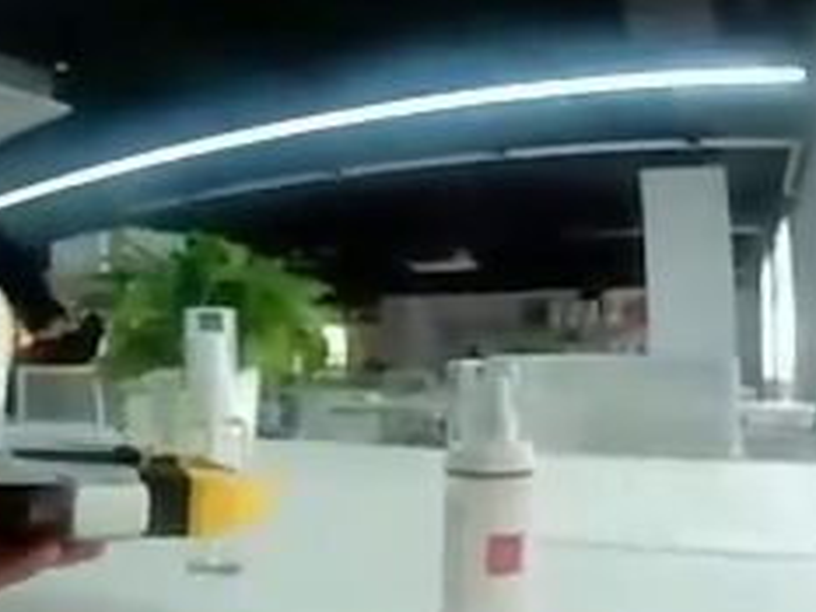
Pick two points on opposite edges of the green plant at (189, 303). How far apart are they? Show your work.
Physical size ≈ 29.0 cm
Endpoints: (109, 300), (329, 310)
Size in pixels = √((329 − 109)² + (310 − 300)²) = 220 px
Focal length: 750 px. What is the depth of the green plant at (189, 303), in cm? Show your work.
Distance = focal length × physical size ÷ size in pixels = 750 × 29.0 ÷ 220 = 98.9 cm
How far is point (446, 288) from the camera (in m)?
4.905
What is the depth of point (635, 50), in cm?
309.7
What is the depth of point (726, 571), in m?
0.409
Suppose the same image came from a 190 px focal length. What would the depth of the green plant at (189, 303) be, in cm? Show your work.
Distance = focal length × physical size ÷ size in pixels = 190 × 29.0 ÷ 220 = 25.0 cm
